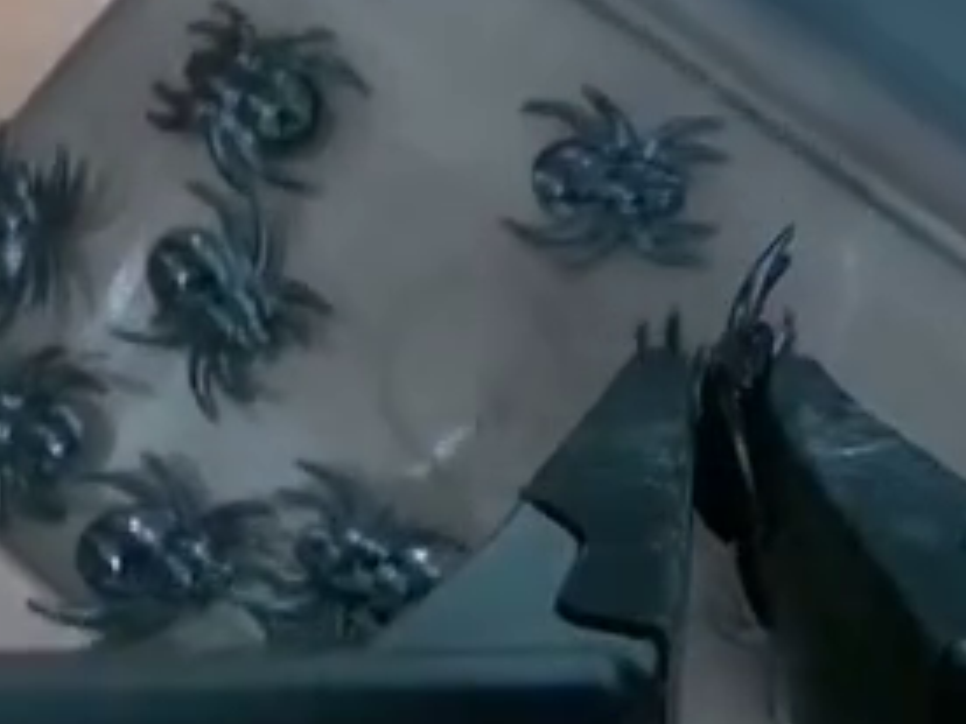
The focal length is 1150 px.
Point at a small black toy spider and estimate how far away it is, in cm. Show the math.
Position in the image: (243, 106)
Endpoints: (193, 54), (321, 134)
Apparent size = √((321 - 193)² + (134 - 54)²) = 151 px
True size ≈ 2.5 cm
Distance from the camera = focal length × true size / apparent size = 1150 × 2.5 / 151 = 19.0 cm
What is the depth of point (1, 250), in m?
0.177
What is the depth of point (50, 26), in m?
0.185
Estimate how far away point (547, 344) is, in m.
0.171
